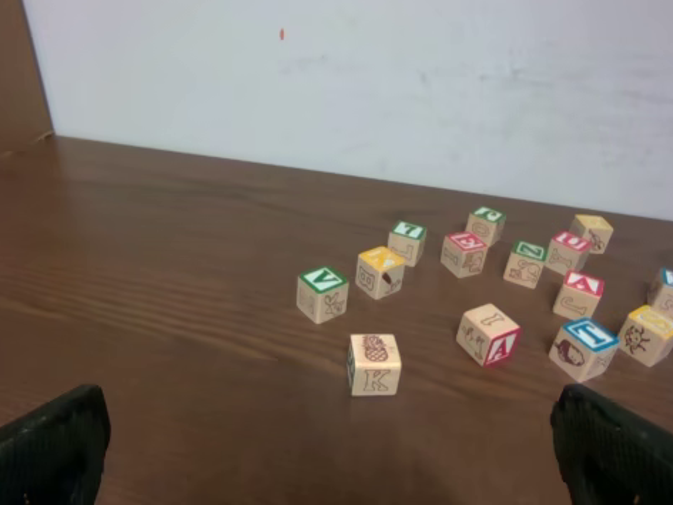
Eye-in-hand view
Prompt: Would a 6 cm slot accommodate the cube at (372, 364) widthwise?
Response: Yes.

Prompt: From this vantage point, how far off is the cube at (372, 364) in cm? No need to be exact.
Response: Around 29 cm.

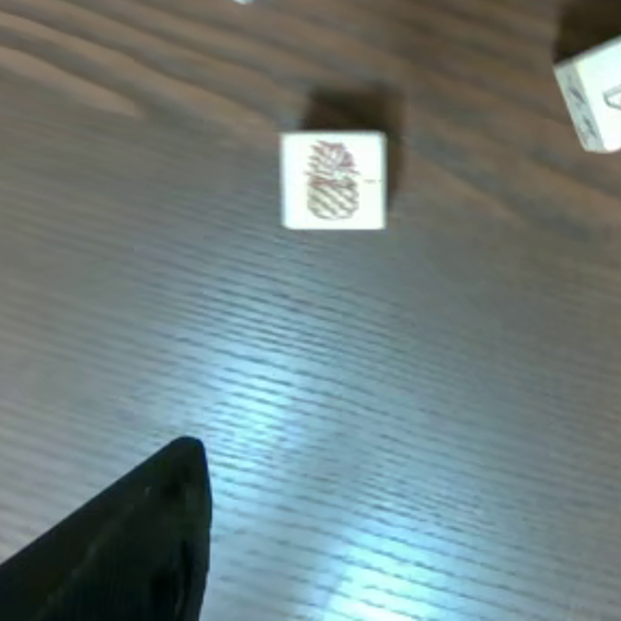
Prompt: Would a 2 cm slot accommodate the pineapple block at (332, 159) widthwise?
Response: No.

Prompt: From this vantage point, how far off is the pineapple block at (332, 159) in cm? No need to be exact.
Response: Around 21 cm.

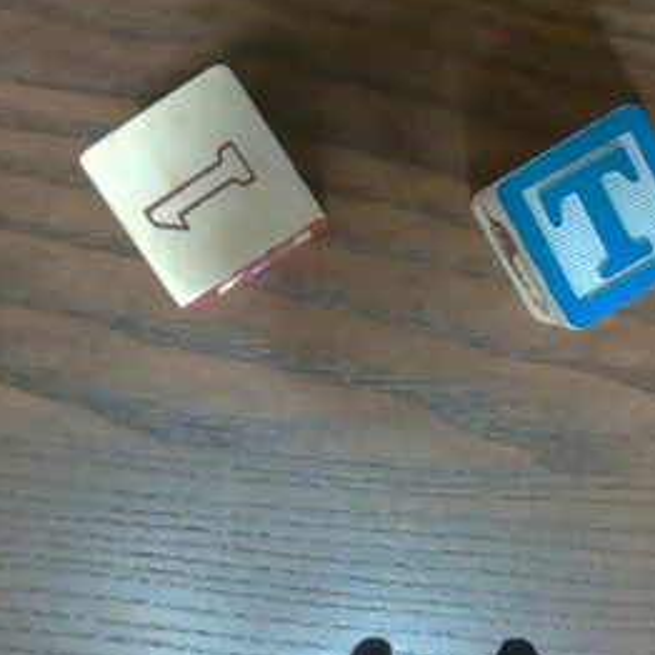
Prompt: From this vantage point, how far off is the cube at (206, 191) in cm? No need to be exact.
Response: Around 14 cm.

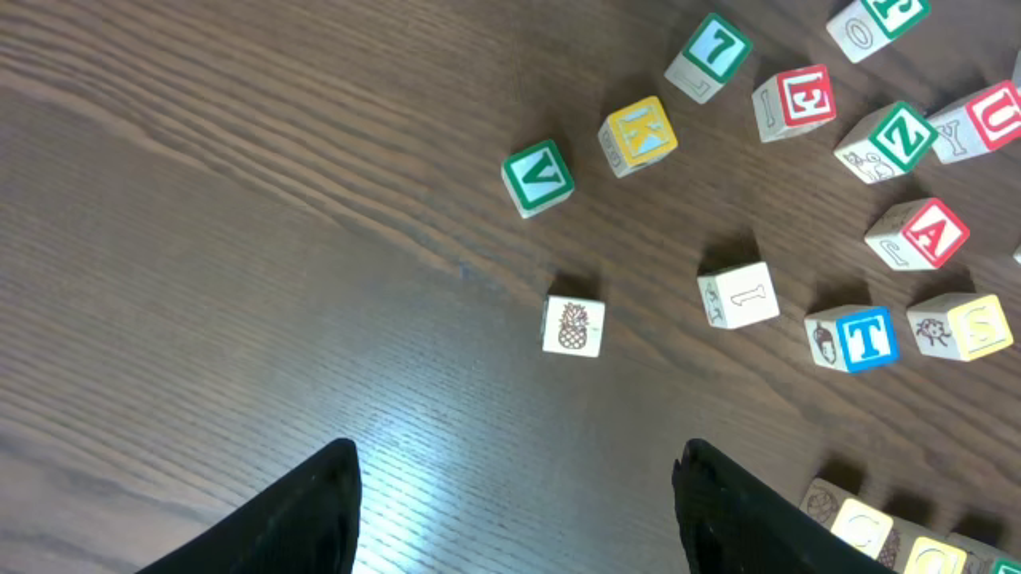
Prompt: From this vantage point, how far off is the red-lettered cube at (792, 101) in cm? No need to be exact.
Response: Around 28 cm.

